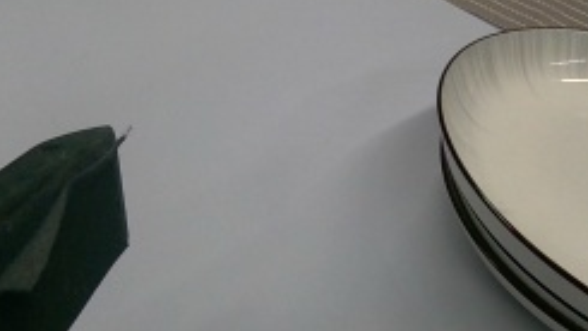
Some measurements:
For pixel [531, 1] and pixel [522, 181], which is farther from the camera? pixel [531, 1]
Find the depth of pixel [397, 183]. 24.2 cm
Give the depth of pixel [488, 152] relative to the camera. 22.8 cm
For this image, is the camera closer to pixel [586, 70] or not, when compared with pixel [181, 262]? no
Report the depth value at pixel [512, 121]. 24.2 cm
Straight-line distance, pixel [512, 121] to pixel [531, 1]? 15.8 cm
